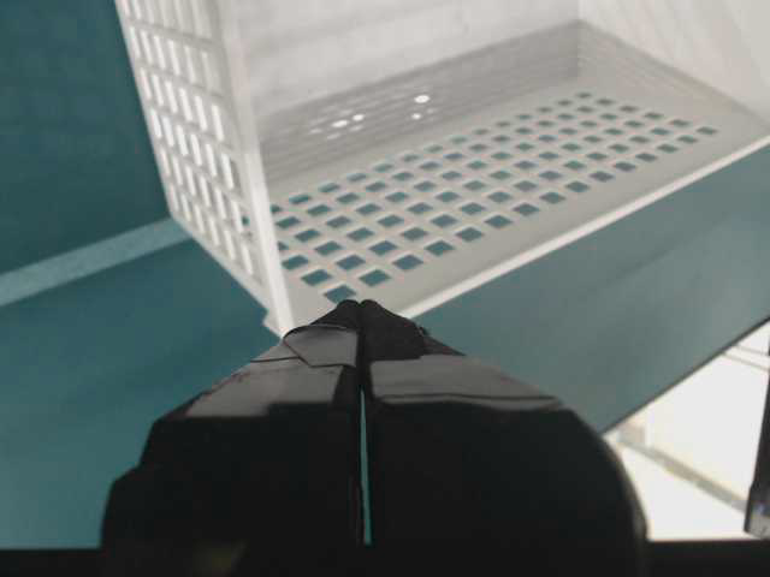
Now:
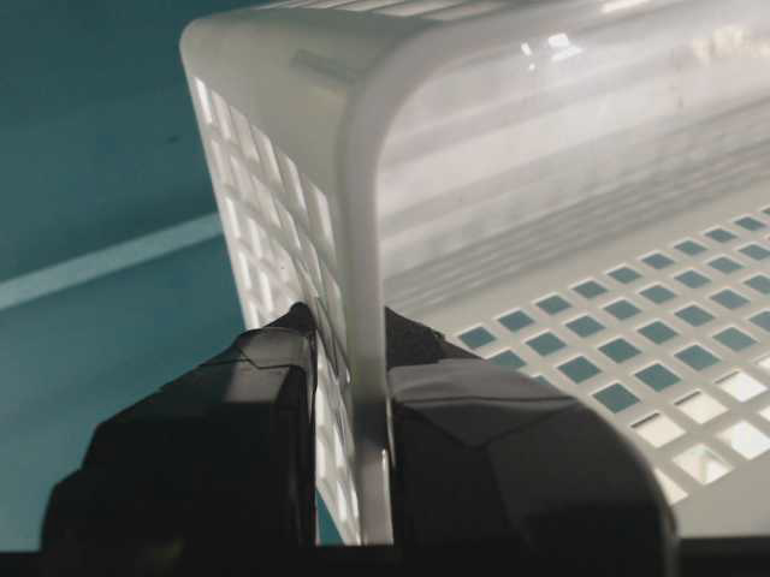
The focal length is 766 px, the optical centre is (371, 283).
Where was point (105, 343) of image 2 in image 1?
[187, 317]
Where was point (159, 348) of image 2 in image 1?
[241, 324]
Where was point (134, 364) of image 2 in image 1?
[214, 342]
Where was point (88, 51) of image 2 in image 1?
out of view
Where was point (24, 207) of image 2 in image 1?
[116, 155]
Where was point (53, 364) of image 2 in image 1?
[131, 341]
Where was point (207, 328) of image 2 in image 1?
hidden
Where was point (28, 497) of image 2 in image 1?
[91, 494]
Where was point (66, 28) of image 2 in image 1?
out of view
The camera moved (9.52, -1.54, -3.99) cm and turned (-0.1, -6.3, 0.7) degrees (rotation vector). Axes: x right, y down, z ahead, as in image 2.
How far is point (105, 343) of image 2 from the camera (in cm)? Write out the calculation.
In image 1: (187, 317)
Lens distortion: small
Without the rotation = (187, 317) rotated by (0.1, 6.3, -0.7) degrees = (275, 317)
Shift in x = 275 - 105 = 170 px
Pixels from centre = 275 - 371 = -96 px
Depth = (focal length * move right - pixels from centre * move ahead) / shift = (766 * 9.52 - (-96) * (-3.99)) / 170 = (7292.32 - 383.04) / 170 = 6909.28 / 170 = 40.6 cm
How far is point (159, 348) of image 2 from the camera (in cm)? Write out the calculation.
In image 1: (241, 324)
Lens distortion: small
Without the rotation = (241, 324) rotated by (0.1, 6.3, -0.7) degrees = (327, 323)
Shift in x = 327 - 159 = 168 px
Pixels from centre = 327 - 371 = -44 px
Depth = (focal length * move right - pixels from centre * move ahead) / shift = (766 * 9.52 - (-44) * (-3.99)) / 168 = (7292.32 - 175.56) / 168 = 7116.76 / 168 = 42.4 cm
